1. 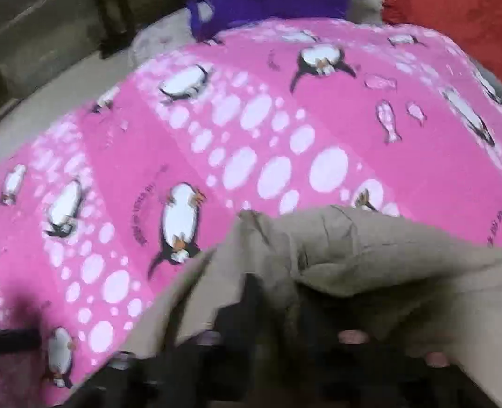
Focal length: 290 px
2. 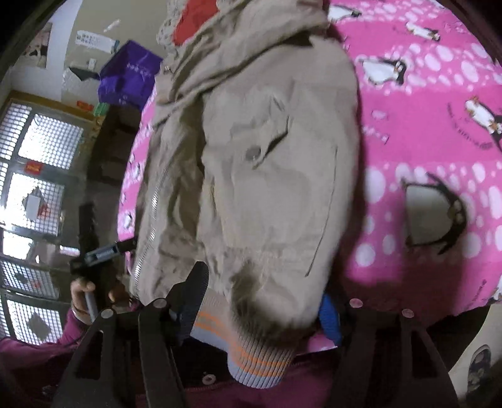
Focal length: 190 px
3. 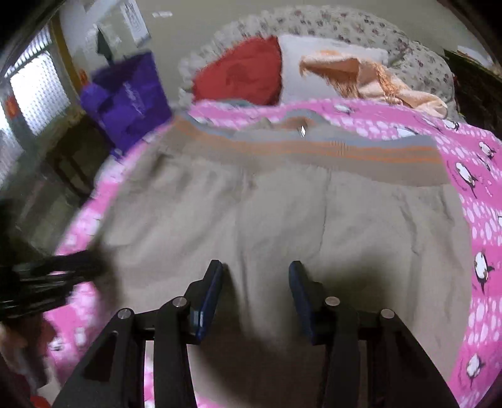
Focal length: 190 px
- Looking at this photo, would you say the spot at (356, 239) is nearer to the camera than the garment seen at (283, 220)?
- yes
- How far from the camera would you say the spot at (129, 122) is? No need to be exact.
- 47 centimeters
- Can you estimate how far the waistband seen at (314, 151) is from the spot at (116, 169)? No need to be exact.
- 43 centimeters
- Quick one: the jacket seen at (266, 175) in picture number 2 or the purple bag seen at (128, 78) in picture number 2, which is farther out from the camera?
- the purple bag
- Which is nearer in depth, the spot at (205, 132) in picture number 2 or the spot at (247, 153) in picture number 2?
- the spot at (247, 153) in picture number 2
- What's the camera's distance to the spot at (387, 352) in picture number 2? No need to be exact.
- 5 centimeters
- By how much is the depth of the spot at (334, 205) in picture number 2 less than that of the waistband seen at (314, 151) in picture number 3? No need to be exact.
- 7 centimeters
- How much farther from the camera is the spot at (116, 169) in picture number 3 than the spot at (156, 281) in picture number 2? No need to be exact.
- 19 centimeters
